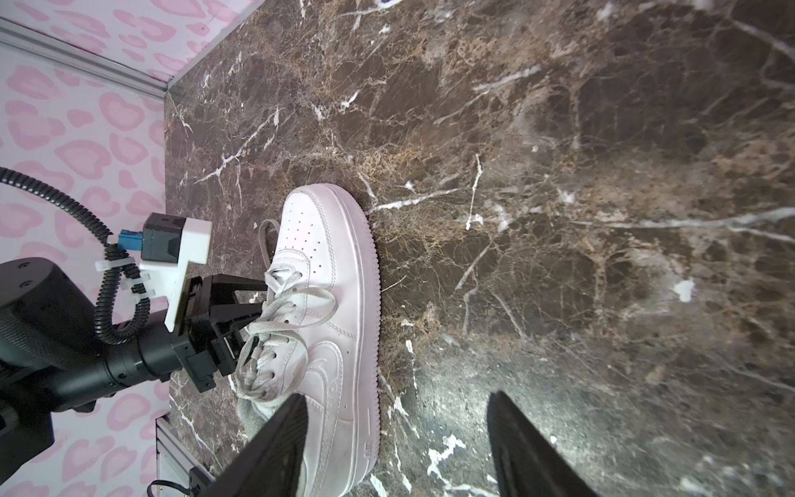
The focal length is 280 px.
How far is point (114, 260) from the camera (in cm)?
21.7
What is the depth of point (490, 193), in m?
0.213
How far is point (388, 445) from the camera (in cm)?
27.2
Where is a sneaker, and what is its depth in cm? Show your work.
Location: (313, 335)
Opposite edges: (248, 340), (377, 340)
Span in the image = 377 - 248 = 129 px
Real span ~ 11.4 cm
Distance from the camera = focal length * real span / span in the image = 280 * 11.4 / 129 = 24.7 cm
